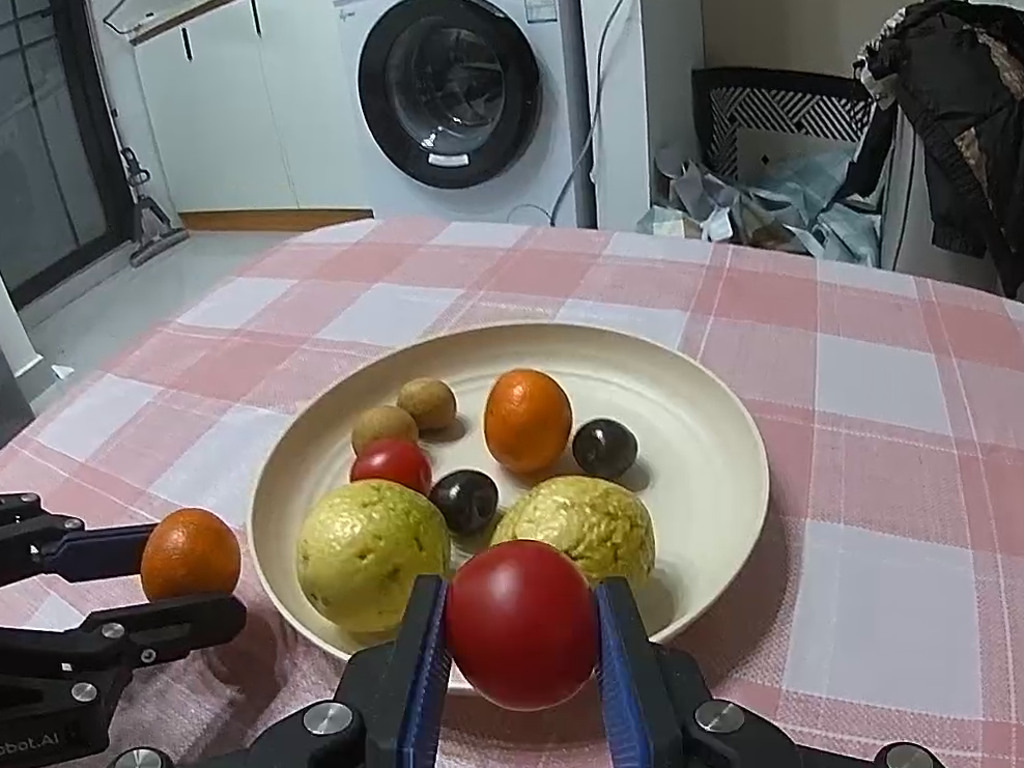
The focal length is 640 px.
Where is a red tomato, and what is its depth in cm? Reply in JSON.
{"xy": [520, 626], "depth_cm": 10.7}
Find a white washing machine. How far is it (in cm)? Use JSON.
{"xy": [457, 19], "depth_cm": 115.1}
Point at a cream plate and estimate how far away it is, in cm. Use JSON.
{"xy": [699, 477], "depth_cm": 24.3}
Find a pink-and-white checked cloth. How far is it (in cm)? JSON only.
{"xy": [975, 570], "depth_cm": 19.4}
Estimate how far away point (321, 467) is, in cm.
27.3
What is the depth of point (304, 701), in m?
0.193
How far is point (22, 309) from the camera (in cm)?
180.9
